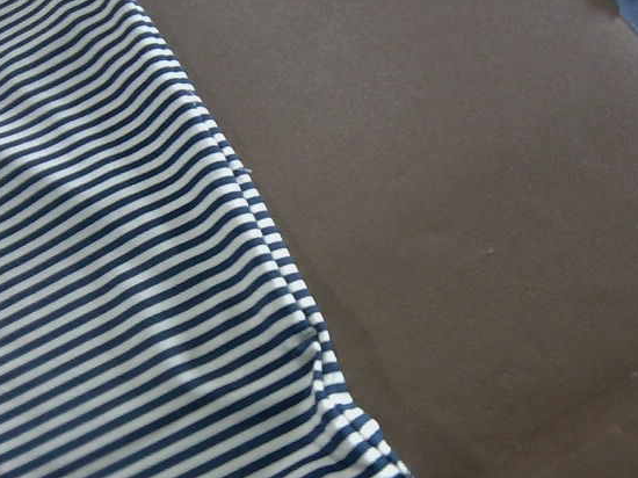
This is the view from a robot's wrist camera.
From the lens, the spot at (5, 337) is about 0.191 m away.
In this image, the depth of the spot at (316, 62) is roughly 0.200 m.
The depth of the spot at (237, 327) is 0.176 m.
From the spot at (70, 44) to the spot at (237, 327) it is 0.139 m.
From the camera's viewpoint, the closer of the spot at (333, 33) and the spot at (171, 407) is the spot at (171, 407).
